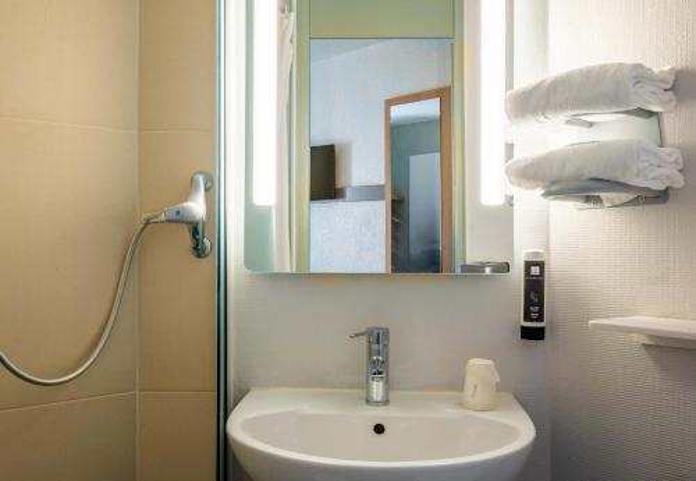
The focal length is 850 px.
[INFO] the white folded towel seen at <602, 166> longest dimension: 29 cm
[INFO] the white sink basin longest visible dimension: 56 cm
